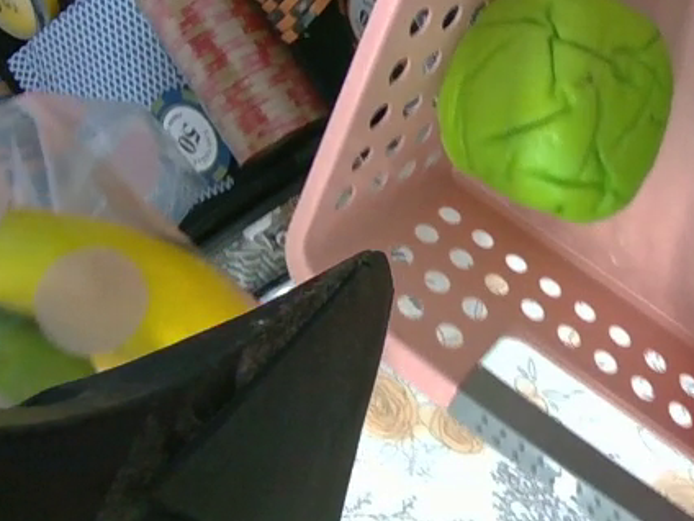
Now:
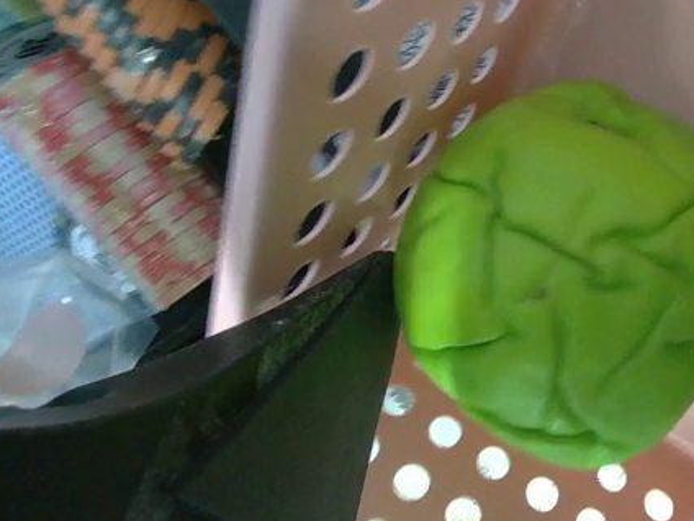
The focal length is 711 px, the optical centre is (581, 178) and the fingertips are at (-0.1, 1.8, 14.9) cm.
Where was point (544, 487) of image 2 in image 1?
[532, 305]
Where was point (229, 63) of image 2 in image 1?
out of view
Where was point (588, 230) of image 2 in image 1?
[610, 44]
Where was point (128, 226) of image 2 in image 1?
[234, 88]
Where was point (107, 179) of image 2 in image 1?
[225, 49]
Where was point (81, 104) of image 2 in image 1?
out of view
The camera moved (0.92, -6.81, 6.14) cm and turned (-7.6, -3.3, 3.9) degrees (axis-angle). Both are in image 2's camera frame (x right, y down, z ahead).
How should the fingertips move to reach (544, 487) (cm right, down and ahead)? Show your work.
Match in image 1: (532, 305)
Lens distortion: small
Corrected for the turn = (532, 305) rotated by (7.6, 3.3, -3.9) degrees = (579, 211)
Parallax in y = 211 − 487 = -276 px
Pixels from centre = 211 − 178 = 33 px
Depth = (focal length × move down − pixels from centre × move ahead) / parallax = (711 × (-6.81) − 33 × 6.14) / (-276) = (-4841.91 − 202.62) / (-276) = -5044.53 / (-276) = 18.3 cm
Right of the camera = (x − centre x) × depth / focal length = (544 − 581) × 18.3 / 711 = -1.0 cm
Down from the camera = (y − centre y) × depth / focal length = (487 − 178) × 18.3 / 711 = 8.0 cm
Offset = (right, down, depth) − fingertips = (-1.0, 8.0, 18.3) − (-0.1, 1.8, 14.9) = (-0.9, 6.2, 3.4) cm
Between the fingers? no
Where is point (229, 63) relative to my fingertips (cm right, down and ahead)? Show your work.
Match in image 1: out of view, so can't triangulate
Depth ≈ 15.7 cm
Right of the camera = (x − centre x) × depth / focal length = (229 − 581) × 15.7 / 711 = -7.8 cm
Down from the camera = (y − centre y) × depth / focal length = (63 − 178) × 15.7 / 711 = -2.5 cm
Offset = (right, down, depth) − fingertips = (-7.8, -2.5, 15.7) − (-0.1, 1.8, 14.9) = (-7.7, -4.3, 0.8) cm
Between the fingers? no
